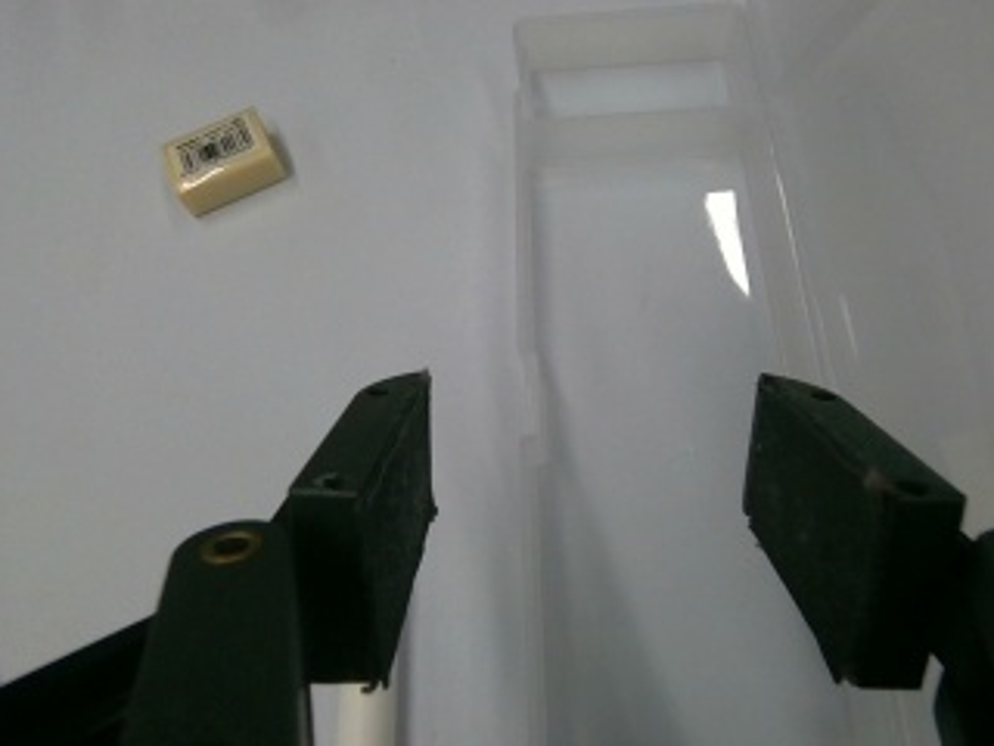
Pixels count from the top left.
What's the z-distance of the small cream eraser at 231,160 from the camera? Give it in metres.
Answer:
0.208m
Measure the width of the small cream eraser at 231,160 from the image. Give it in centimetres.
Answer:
3.4cm
